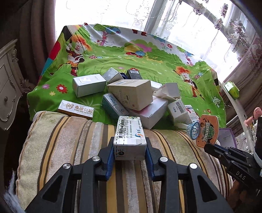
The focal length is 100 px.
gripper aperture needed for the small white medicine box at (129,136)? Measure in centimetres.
3.3 centimeters.

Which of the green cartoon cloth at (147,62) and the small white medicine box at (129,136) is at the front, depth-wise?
The small white medicine box.

